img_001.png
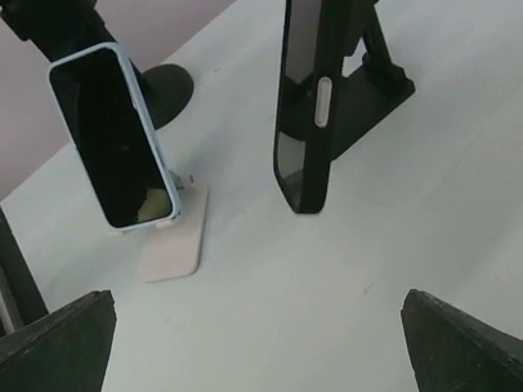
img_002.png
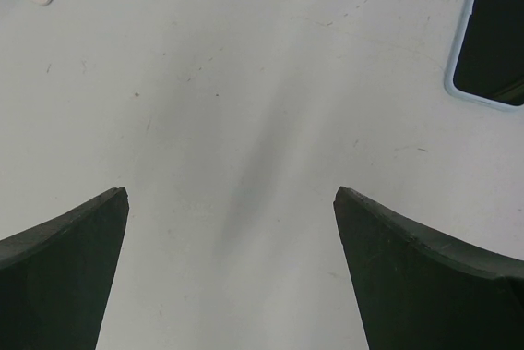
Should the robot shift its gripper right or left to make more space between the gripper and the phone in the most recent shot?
Left
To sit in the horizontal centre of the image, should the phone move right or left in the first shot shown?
Right
